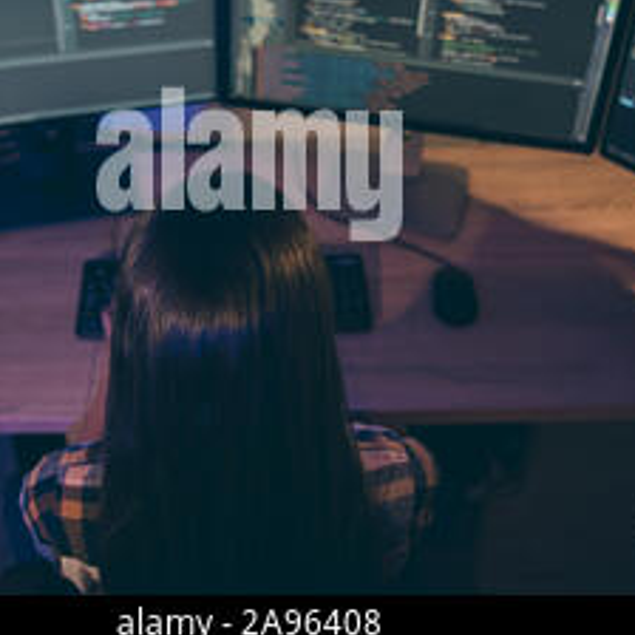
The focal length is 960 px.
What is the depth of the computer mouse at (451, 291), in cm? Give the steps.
Opposite edges: (453, 264), (453, 327)
True span ≈ 10.3 cm
Span in pixels = 327 - 264 = 63 px
Depth = focal length · true span / span in pixels = 960 · 10.3 / 63 = 157.0 cm
